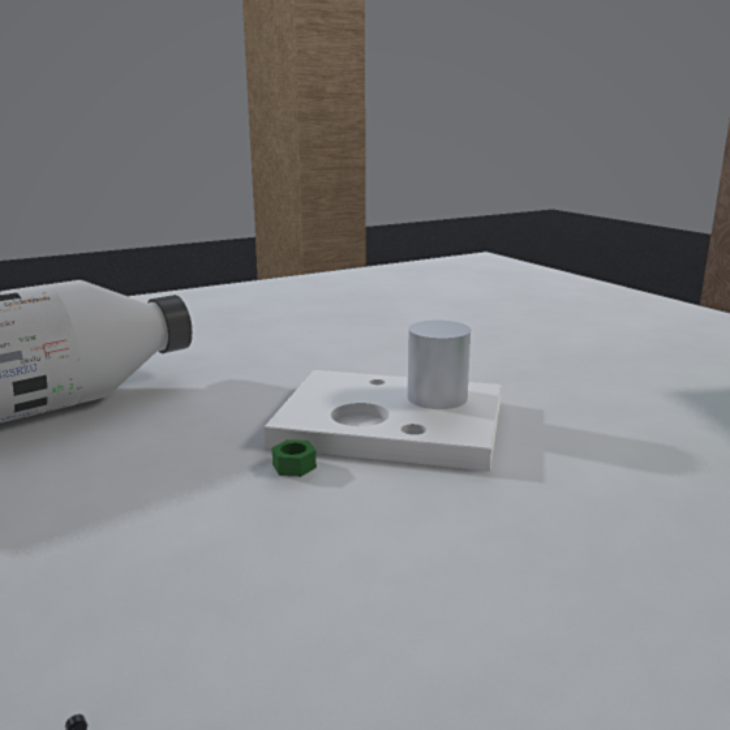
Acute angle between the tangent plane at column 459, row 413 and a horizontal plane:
1°
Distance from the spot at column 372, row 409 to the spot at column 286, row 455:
2.4 inches
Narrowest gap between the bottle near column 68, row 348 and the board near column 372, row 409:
2.7 inches
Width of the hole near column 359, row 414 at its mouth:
1.0 inches
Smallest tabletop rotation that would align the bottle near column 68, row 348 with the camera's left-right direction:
40°
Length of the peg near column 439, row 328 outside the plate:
1.3 inches
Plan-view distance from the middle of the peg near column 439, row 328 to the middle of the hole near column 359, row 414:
1.6 inches
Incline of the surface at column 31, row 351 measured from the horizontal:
73°
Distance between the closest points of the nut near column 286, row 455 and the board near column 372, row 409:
0.2 inches
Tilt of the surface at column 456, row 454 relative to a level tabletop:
90°
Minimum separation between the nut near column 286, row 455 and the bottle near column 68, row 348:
3.9 inches
